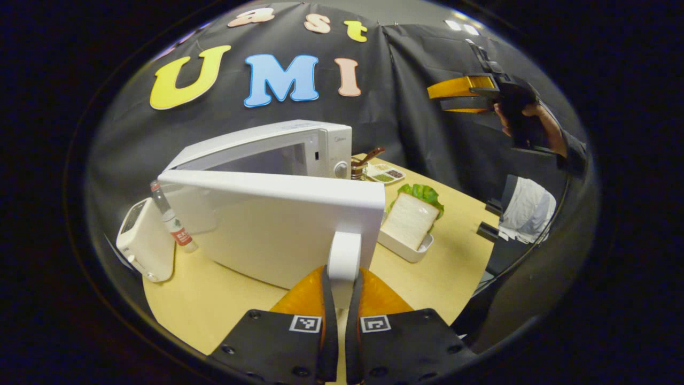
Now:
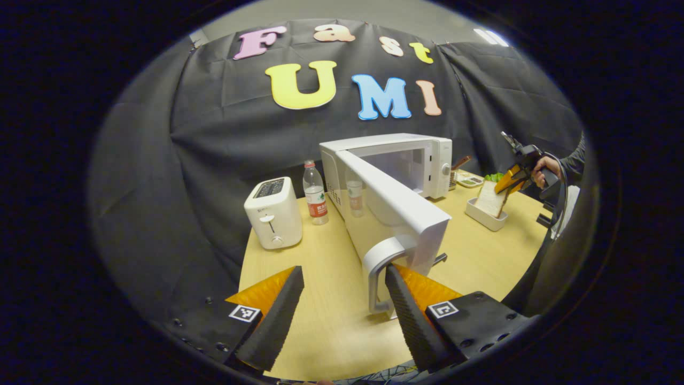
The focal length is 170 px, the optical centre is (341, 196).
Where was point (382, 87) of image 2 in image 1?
[284, 67]
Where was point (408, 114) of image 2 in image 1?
[314, 96]
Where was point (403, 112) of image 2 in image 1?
[308, 93]
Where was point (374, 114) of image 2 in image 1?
[266, 99]
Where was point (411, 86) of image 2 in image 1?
[325, 64]
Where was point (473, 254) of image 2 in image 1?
hidden
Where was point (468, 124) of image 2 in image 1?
[394, 106]
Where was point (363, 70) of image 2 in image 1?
[265, 49]
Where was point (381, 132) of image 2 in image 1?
[271, 120]
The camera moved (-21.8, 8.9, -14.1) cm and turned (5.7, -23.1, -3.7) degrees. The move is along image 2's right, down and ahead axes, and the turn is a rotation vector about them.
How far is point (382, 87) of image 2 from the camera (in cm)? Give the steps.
Same point in image 1: (284, 67)
Lens distortion: too large to triangulate
Estimated depth ≈ 75.5 cm
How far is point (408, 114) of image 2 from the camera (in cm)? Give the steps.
Same point in image 1: (314, 96)
Lens distortion: too large to triangulate
Estimated depth ≈ 87.1 cm
